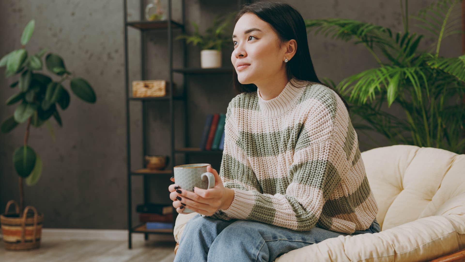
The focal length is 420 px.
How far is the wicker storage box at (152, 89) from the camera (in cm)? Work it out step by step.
Edges: (131, 89), (168, 87)
Real span ≈ 25.1 cm
Span in pixels = sqrt((168 - 131)^2 + (89 - 87)^2) = 37 px
Distance = focal length * real span / span in pixels = 420 * 25.1 / 37 = 284.9 cm
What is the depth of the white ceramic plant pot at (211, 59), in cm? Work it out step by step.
Edges: (200, 59), (221, 59)
Real span ≈ 14.4 cm
Span in pixels = 221 - 200 = 21 px
Distance = focal length * real span / span in pixels = 420 * 14.4 / 21 = 288.0 cm
